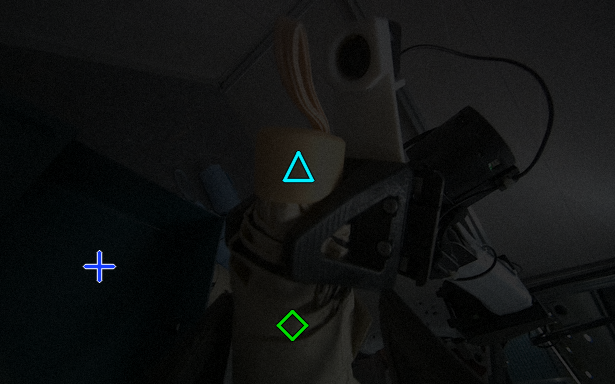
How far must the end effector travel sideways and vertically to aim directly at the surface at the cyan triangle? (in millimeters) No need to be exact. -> 3 mm to the left, then 61 mm up
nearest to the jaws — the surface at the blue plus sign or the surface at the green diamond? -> the surface at the green diamond
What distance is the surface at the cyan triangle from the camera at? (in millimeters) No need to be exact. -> approx. 70 mm
